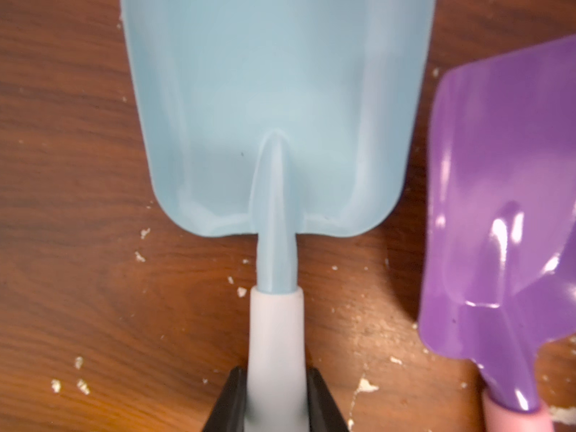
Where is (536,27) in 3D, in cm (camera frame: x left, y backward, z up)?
(-7.3, -7.9, 5.2)

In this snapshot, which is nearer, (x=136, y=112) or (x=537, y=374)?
(x=136, y=112)

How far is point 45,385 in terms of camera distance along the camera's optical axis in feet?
0.297

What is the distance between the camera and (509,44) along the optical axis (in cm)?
7.9

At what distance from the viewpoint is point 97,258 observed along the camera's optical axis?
0.273ft

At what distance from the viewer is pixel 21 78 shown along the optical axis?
0.240 ft

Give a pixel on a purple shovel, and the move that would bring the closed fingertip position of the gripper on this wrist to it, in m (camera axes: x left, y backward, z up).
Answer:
[524,186], offset (-0.081, 0.011, 0.063)

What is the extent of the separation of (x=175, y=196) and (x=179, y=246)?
17mm

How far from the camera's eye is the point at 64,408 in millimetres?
92

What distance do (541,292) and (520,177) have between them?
0.039 meters

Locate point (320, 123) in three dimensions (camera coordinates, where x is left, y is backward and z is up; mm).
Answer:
(-11, -82, 29)

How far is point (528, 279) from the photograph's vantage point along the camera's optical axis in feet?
0.286

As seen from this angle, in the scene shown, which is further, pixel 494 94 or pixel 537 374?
pixel 537 374

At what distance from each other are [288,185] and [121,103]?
0.197 feet

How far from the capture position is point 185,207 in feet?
0.268

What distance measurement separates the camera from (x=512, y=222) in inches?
3.27

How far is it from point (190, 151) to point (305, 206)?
4.3 centimetres

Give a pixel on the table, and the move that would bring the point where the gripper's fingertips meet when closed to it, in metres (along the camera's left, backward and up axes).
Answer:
(19, 186), offset (0.087, 0.015, 0.064)

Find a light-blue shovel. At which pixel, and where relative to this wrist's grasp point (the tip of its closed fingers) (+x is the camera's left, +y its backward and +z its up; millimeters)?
[278, 112], offset (-3, 11, 86)
